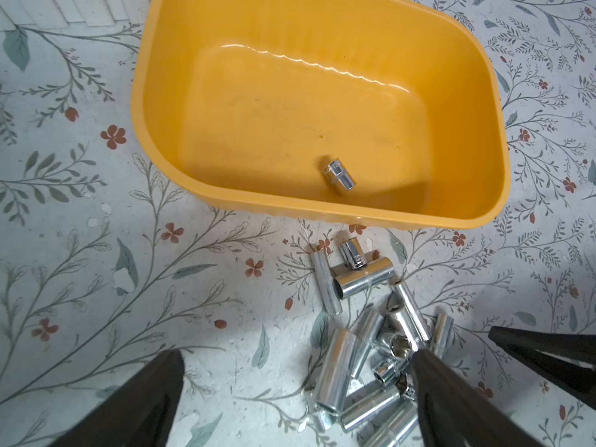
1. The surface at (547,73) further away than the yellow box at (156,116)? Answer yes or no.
yes
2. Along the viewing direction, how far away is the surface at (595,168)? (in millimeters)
Looks like 287 mm.
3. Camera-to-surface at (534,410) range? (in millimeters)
210 mm, roughly.
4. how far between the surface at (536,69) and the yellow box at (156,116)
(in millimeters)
427 mm
